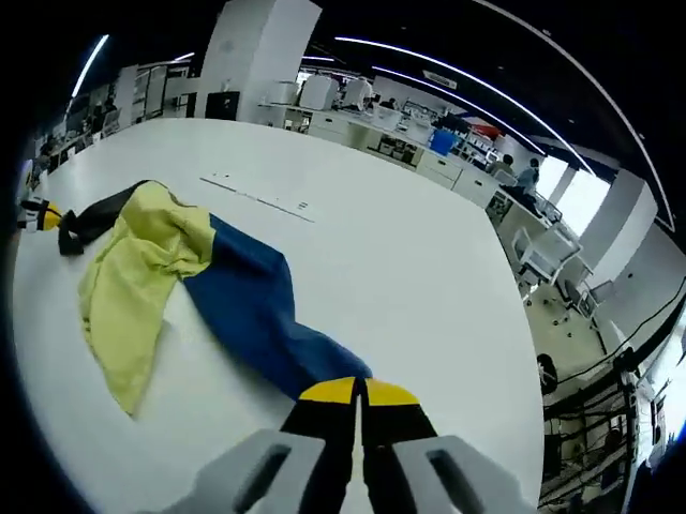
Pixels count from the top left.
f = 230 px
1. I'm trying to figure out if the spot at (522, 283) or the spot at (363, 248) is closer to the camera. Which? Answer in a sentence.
Between the spot at (363, 248) and the spot at (522, 283), the nearer to the camera turns out to be the spot at (363, 248).
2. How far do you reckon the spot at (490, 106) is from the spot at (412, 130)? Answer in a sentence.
The 3D distance between the spot at (490, 106) and the spot at (412, 130) comes to 451.8 cm.
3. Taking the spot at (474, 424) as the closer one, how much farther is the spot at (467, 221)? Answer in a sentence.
Behind the spot at (474, 424), at a greater camera distance, sits the spot at (467, 221), by 42.0 cm.
